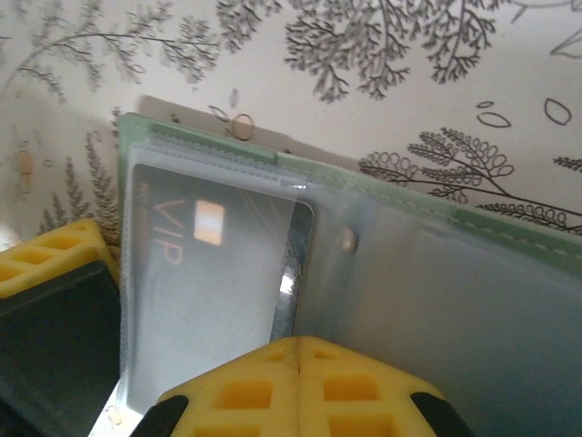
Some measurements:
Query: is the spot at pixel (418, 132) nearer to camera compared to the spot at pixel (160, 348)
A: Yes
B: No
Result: A
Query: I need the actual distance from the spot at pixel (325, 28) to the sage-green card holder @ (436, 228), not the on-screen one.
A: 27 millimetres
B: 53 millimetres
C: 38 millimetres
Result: B
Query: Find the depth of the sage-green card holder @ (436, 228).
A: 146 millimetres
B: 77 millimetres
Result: B
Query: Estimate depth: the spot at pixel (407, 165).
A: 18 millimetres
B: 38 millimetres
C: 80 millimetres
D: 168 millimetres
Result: C
